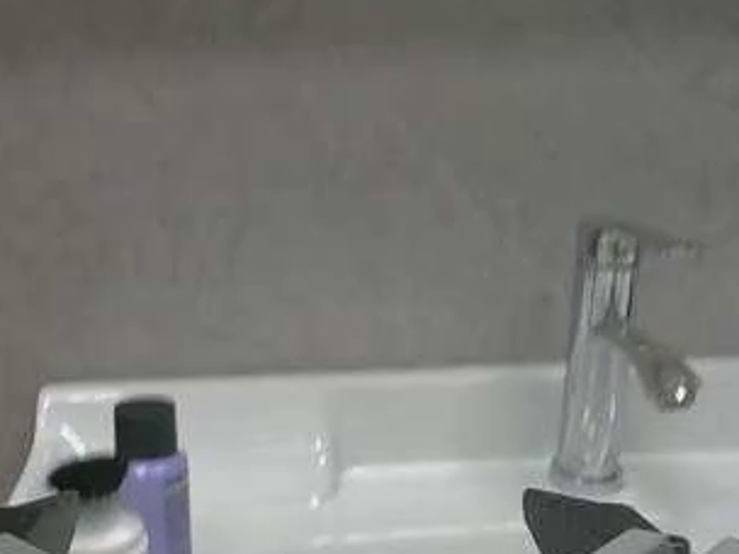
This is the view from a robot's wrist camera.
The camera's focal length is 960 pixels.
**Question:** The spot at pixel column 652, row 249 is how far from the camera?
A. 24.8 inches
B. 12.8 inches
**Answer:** A

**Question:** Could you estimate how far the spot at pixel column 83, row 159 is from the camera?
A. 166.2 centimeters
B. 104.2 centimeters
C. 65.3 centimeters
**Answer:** C

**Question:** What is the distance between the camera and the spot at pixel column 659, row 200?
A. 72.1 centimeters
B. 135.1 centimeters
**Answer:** A

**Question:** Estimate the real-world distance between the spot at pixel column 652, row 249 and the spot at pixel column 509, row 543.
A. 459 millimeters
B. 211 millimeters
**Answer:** B

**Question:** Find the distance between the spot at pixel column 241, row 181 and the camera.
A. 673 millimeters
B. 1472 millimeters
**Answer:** A

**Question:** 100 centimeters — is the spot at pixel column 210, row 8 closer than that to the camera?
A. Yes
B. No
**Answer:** A

